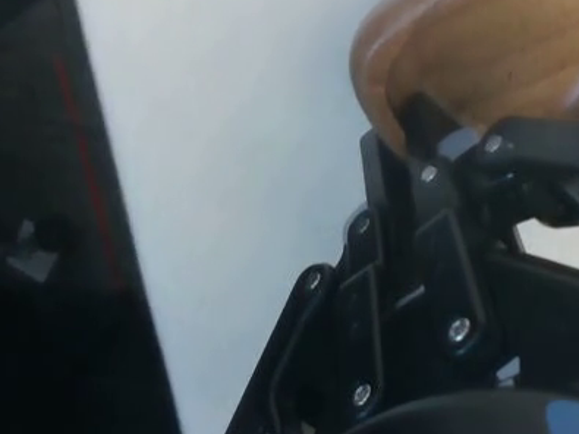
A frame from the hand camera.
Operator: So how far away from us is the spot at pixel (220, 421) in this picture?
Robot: 46.4 centimeters
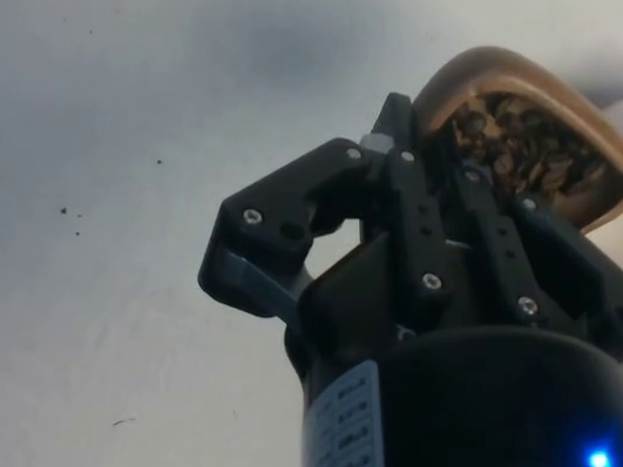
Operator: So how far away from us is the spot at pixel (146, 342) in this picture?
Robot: 47.5 centimeters
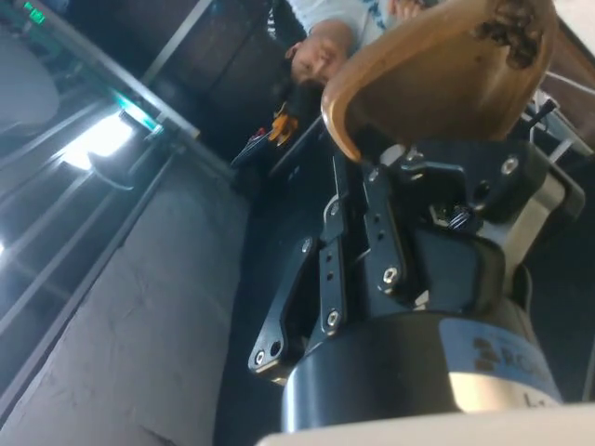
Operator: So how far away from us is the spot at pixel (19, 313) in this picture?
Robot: 207.8 centimeters
